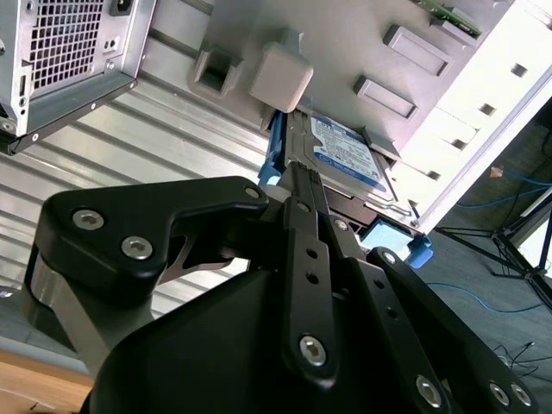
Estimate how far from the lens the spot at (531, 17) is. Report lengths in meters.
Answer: The depth of the spot at (531, 17) is 0.283 m.
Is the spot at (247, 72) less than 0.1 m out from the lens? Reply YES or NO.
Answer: NO
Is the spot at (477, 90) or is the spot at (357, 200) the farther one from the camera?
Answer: Of the pair the spot at (477, 90) and the spot at (357, 200), the one farther out is the spot at (477, 90).
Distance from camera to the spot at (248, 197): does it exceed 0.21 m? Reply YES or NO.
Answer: NO
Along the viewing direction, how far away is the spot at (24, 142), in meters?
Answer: The spot at (24, 142) sits 0.188 m from the camera.
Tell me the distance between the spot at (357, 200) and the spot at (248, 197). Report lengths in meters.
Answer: The vector from the spot at (357, 200) to the spot at (248, 197) has a length of 0.112 m.
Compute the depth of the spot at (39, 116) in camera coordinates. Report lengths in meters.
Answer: Along the camera's viewing axis, the spot at (39, 116) is 0.201 m out.
